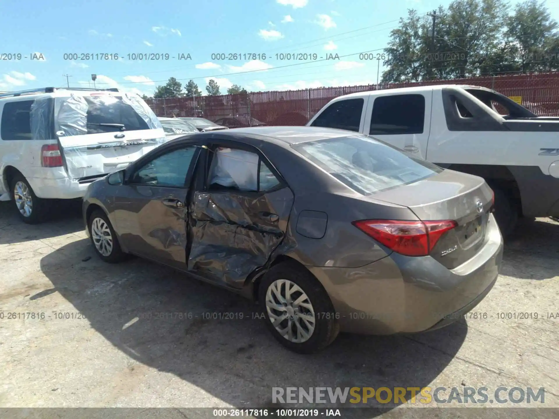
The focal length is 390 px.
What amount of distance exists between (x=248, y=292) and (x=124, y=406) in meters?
1.12

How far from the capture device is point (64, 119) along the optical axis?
5.88 m

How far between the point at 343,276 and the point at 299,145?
111 centimetres

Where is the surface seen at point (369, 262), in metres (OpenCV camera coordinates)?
(0.55, 0.32, 2.38)

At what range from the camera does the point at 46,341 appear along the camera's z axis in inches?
127

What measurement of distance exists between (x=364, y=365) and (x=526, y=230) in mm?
3814

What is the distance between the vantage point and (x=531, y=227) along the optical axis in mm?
5402

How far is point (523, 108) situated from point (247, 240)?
466 centimetres

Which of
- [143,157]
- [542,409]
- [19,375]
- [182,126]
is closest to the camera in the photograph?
[542,409]

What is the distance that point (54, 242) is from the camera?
562 cm

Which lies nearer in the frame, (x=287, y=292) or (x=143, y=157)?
(x=287, y=292)

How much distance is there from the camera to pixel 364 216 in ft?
7.94

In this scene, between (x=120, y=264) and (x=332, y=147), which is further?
(x=120, y=264)

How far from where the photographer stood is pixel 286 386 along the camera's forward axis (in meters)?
2.59

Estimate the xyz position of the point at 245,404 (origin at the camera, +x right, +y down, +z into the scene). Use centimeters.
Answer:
(-21, 121, 245)

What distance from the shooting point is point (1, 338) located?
331cm

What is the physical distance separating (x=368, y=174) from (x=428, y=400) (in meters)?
1.54

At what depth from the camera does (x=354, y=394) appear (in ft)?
8.21

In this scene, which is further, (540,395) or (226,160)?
(226,160)

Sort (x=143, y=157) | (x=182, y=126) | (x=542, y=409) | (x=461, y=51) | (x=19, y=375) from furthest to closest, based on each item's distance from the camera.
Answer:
(x=461, y=51), (x=182, y=126), (x=143, y=157), (x=19, y=375), (x=542, y=409)

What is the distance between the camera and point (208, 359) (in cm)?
290

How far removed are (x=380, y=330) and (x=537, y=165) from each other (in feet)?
9.47

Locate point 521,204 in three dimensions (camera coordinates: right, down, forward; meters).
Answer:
(2.74, -0.06, 4.46)
